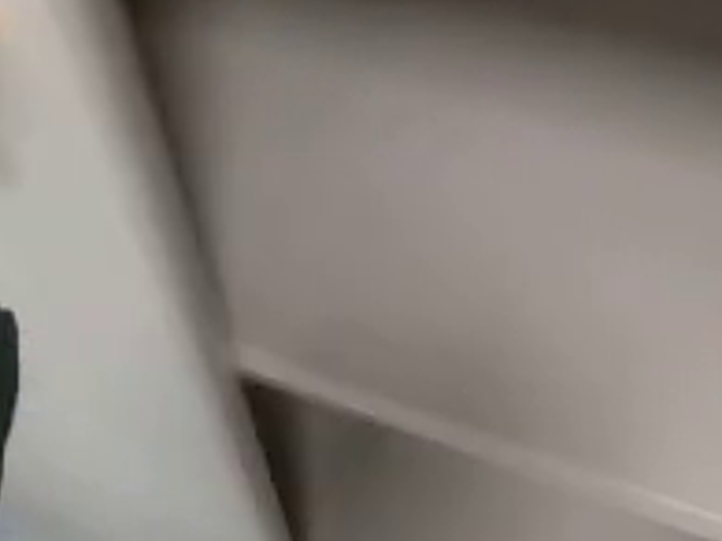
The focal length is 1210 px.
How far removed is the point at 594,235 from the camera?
0.515 m

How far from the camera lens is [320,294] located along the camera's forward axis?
0.503 m

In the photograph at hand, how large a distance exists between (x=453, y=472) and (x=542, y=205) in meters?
0.268

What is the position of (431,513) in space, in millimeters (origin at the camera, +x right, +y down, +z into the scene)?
(43, 150, 735)

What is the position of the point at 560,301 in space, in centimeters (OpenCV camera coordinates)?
(8.2, 1.3, 49.5)

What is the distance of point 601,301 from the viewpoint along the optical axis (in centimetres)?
49.4

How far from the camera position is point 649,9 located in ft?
1.954

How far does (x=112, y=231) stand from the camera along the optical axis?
401mm

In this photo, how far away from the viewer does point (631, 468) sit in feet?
1.462

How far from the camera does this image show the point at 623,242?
1.680ft

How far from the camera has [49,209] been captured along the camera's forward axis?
0.410 m

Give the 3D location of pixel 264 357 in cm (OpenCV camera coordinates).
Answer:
(-3.8, 3.5, 48.7)

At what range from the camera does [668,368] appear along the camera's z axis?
47.1cm

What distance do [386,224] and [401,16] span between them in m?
0.121
